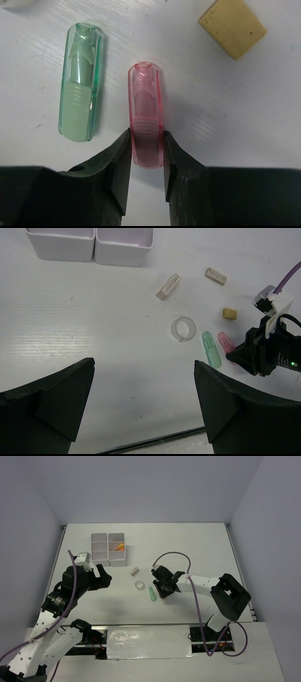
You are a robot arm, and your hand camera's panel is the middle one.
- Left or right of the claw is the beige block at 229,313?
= right
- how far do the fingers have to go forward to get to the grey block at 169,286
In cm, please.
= 23.3
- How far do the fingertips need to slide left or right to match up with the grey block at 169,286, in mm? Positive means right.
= 40
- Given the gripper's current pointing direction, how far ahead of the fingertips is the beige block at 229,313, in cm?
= 24.7
